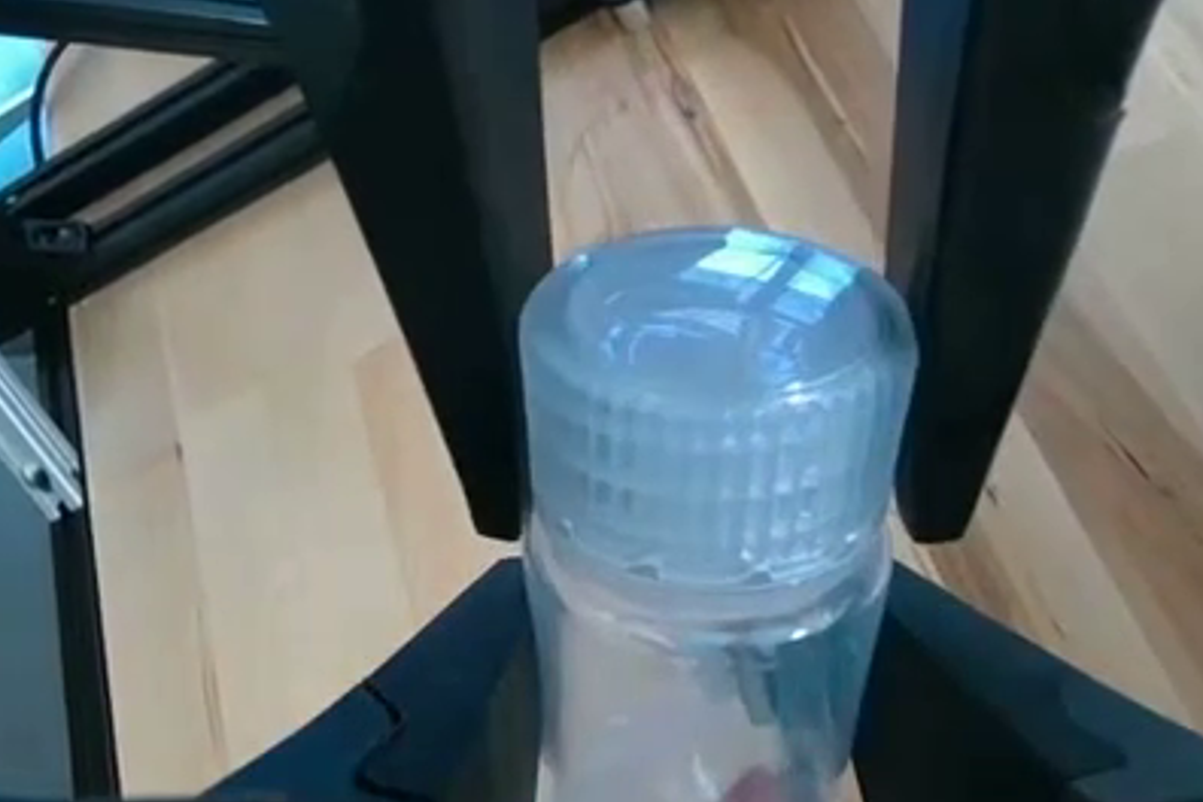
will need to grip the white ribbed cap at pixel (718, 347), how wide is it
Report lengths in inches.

Approximately 1.2 inches.

